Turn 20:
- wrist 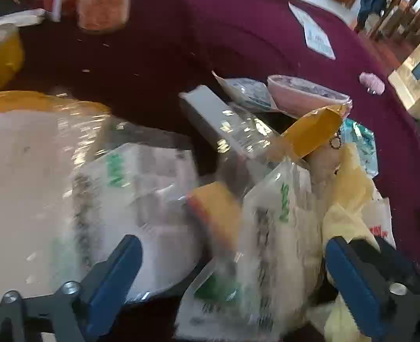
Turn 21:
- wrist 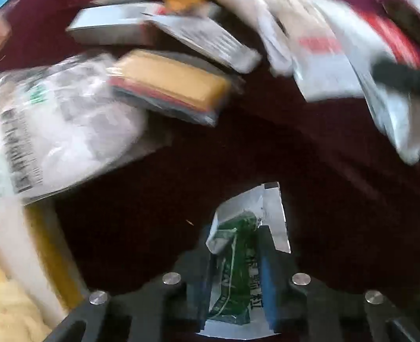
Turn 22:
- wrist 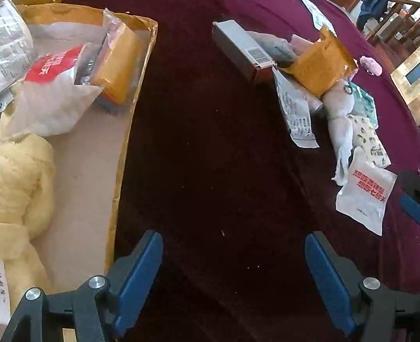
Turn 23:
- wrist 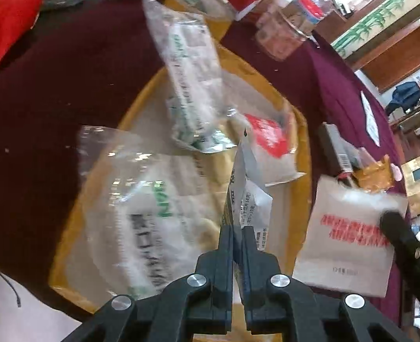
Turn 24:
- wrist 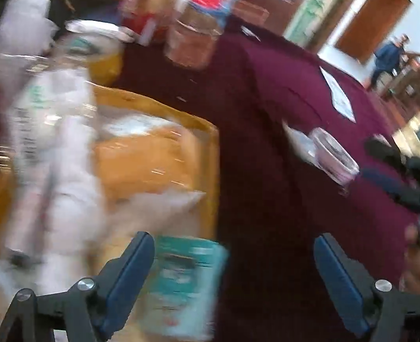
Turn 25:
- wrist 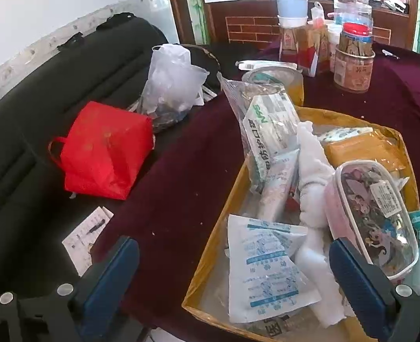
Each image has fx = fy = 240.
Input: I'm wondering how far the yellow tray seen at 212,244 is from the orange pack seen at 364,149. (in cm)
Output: 17.1 cm.
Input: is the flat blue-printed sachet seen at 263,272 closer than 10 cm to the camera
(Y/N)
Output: N.
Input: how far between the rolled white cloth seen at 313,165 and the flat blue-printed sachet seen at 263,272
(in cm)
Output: 10.9 cm.
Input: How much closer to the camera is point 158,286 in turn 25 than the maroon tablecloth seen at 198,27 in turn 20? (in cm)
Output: 13.2 cm.
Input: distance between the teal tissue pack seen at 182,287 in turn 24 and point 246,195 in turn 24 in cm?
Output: 15.7 cm.
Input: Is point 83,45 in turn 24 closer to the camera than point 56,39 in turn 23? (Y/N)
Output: N.
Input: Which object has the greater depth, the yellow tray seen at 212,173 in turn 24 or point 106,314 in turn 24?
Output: The yellow tray seen at 212,173 in turn 24.
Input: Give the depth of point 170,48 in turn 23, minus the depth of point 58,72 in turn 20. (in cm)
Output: -6.6 cm.
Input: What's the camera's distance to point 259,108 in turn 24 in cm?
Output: 40.7 cm.
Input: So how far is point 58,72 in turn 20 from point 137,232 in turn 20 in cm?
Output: 23.6 cm.
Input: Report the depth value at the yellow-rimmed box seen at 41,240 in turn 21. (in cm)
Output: 11.6 cm.
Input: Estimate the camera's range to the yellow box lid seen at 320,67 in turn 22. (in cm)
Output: 23.9 cm.
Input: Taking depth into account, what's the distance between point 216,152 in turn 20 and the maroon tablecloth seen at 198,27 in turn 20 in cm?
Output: 24.7 cm.
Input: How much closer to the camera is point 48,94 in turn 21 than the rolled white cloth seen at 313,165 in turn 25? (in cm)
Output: 6.0 cm.
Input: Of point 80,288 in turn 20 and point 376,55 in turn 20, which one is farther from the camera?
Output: Point 376,55 in turn 20.
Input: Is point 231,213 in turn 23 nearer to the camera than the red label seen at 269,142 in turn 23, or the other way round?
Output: Point 231,213 in turn 23.
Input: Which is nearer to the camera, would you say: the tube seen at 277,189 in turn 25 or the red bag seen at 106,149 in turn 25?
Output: The tube.
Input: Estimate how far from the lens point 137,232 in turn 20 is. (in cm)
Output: 16.9 cm.
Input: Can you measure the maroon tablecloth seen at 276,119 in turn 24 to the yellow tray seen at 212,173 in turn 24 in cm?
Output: 22.1 cm.
